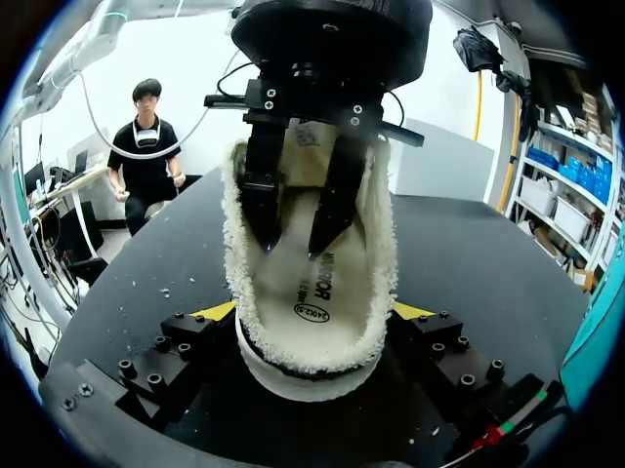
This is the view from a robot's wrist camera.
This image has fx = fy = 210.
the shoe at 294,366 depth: 57 mm.
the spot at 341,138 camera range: 109 mm.
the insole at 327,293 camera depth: 107 mm.
